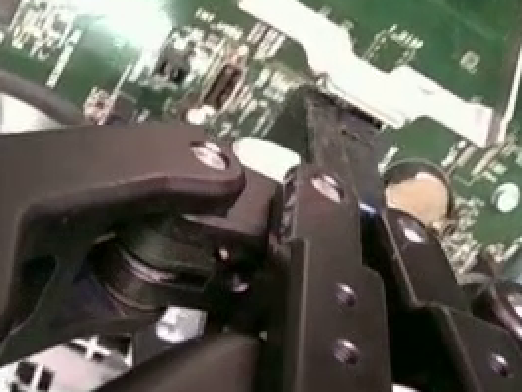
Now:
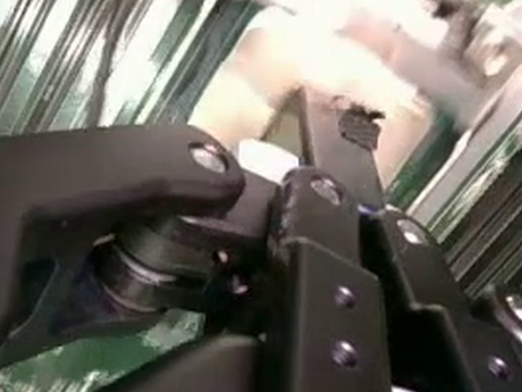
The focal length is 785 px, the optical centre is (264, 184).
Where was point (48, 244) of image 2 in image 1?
on the gripper
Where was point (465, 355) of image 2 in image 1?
on the gripper
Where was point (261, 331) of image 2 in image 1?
on the gripper
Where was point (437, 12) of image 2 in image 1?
out of view
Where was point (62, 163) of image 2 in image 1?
on the gripper
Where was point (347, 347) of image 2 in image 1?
on the gripper
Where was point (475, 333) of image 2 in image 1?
on the gripper
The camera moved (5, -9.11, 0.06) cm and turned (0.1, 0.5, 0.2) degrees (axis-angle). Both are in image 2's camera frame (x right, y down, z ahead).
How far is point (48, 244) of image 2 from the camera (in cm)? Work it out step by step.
In image 1: it moves with the camera, so can't triangulate
Depth by eye ≈ 9.1 cm
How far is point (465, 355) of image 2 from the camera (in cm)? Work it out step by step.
In image 1: it moves with the camera, so can't triangulate
Depth by eye ≈ 9.5 cm
